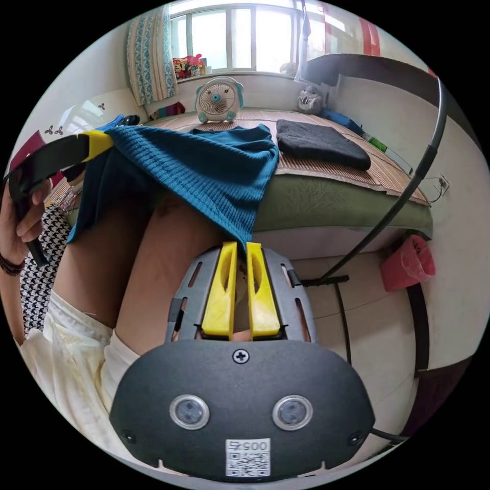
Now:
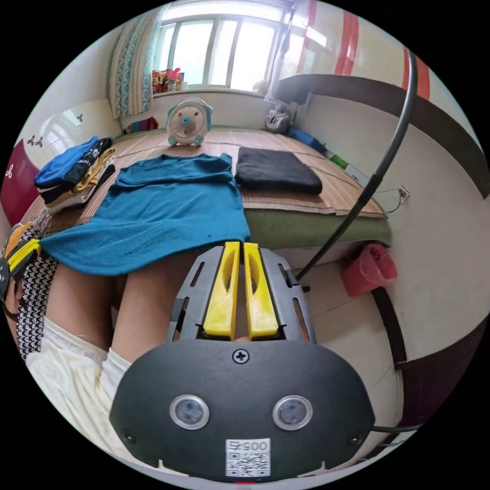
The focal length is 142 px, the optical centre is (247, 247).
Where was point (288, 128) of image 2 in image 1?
[321, 109]
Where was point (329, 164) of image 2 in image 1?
[369, 145]
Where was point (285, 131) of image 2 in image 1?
[319, 112]
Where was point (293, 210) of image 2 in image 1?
[344, 182]
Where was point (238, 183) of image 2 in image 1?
[281, 150]
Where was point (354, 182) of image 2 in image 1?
[397, 166]
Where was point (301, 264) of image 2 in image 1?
[344, 249]
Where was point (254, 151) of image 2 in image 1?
[293, 124]
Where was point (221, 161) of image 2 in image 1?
[259, 130]
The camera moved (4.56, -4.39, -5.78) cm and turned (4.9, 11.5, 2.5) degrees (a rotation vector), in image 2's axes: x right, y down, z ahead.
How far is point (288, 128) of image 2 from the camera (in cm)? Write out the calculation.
In image 1: (321, 109)
Lens distortion: too large to triangulate
Depth ≈ 138.5 cm
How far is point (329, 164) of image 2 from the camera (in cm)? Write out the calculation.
In image 1: (369, 145)
Lens distortion: too large to triangulate
Depth ≈ 89.9 cm
